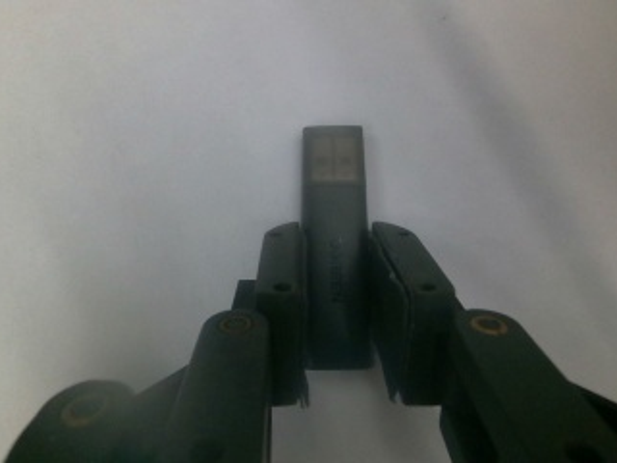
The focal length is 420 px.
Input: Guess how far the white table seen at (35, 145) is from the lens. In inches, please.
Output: 4.6 inches
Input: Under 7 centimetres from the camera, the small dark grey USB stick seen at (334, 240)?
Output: no
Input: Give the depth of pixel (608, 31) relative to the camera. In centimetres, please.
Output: 11.5 centimetres
